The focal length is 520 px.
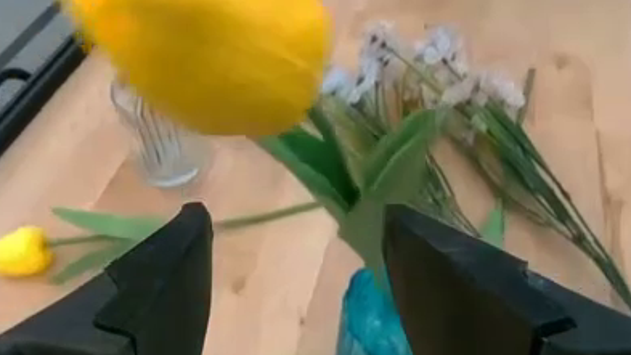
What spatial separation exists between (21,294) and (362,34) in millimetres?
403

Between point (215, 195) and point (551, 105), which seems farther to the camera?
point (551, 105)

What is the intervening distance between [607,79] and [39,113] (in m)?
0.54

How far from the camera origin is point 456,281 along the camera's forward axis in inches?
3.17

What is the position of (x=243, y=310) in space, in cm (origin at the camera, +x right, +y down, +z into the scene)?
(-5.1, 9.1, 35.9)

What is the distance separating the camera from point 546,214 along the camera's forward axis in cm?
41.6

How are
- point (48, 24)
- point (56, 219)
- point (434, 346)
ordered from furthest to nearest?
point (48, 24) → point (56, 219) → point (434, 346)

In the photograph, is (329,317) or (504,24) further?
(504,24)

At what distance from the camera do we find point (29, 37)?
194.7cm

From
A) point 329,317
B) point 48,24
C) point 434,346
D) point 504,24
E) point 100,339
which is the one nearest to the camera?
point 100,339

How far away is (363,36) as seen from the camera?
1.812 ft

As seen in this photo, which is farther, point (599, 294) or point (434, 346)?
point (599, 294)

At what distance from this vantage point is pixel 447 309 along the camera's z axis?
8.4 centimetres

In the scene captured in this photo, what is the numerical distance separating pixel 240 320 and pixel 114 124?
0.752 feet

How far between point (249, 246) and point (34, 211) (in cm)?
18.3

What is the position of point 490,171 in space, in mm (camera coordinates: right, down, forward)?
(138, -6, 439)

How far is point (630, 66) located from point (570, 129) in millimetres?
114

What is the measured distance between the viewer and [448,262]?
8.3 cm

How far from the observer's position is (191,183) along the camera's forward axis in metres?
0.43

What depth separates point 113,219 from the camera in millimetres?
368

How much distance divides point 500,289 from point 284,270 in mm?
315

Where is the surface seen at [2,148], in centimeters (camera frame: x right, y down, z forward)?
(-28.4, -2.5, 43.9)

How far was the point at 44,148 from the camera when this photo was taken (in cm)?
44.7
